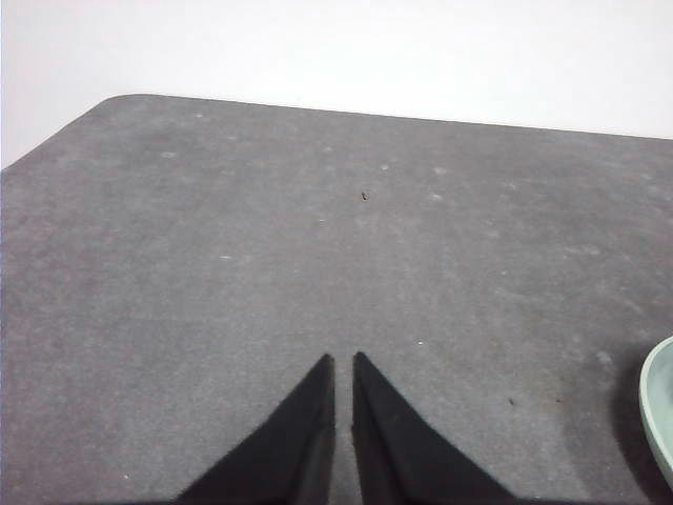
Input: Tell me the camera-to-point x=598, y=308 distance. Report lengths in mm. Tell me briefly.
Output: Estimated at 354 mm.
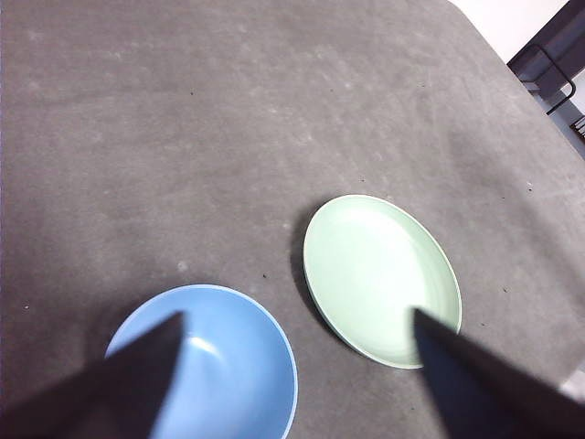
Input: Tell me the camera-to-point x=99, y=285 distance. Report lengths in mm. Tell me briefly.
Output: Estimated at 337 mm.
